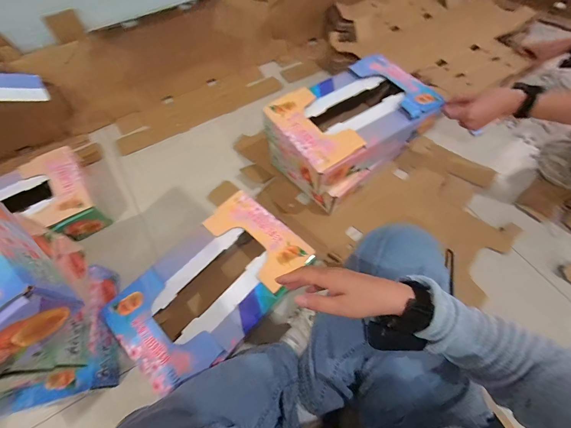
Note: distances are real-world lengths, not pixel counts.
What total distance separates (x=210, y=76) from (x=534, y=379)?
1.108 metres

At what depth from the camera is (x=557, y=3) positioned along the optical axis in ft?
4.049

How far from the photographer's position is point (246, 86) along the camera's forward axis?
1.017 meters

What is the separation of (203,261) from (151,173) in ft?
1.321

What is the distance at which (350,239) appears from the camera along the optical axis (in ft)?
2.366

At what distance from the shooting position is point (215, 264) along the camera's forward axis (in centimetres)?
67.3

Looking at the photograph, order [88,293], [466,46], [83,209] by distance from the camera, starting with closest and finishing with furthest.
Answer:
[88,293]
[83,209]
[466,46]

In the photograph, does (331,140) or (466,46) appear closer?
(331,140)

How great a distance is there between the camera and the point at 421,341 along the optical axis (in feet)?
1.147

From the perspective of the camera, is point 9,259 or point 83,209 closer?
point 9,259

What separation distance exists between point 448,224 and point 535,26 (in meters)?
1.174

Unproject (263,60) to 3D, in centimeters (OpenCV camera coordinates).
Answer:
(-8.1, -57.7, 101.4)

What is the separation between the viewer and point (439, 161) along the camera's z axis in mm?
825

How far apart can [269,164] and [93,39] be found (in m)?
0.607

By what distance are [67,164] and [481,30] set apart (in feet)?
4.664

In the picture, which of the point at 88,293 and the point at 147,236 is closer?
the point at 88,293

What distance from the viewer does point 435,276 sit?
1.333 feet

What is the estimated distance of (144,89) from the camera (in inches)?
36.01

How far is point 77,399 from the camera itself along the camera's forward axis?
20.97 inches

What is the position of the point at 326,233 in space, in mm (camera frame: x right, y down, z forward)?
(110, 52, 729)

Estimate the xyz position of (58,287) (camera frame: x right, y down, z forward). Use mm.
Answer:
(-270, 88, 322)

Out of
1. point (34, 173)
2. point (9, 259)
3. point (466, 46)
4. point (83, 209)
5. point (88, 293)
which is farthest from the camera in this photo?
point (466, 46)

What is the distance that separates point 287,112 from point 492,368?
0.604 m
